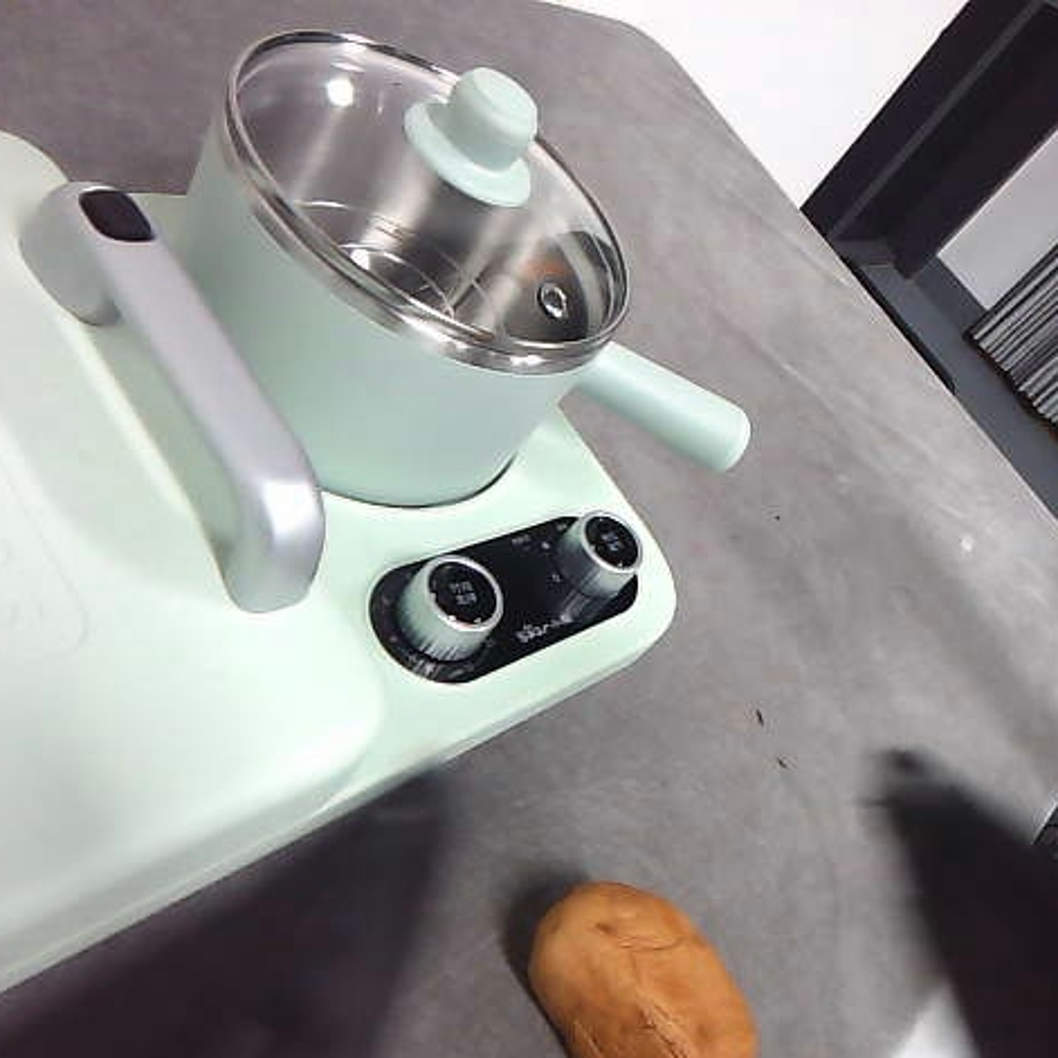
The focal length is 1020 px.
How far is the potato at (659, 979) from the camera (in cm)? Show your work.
Real size: about 7.5 cm
Opposite edges: (529, 979), (733, 979)
Size in the image = 733 - 529 = 204 px
Distance from the camera = focal length * real size / size in the image = 1020 * 7.5 / 204 = 37.5 cm
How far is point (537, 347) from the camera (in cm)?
35.3
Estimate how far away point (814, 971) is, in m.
0.457
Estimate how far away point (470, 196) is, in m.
0.355
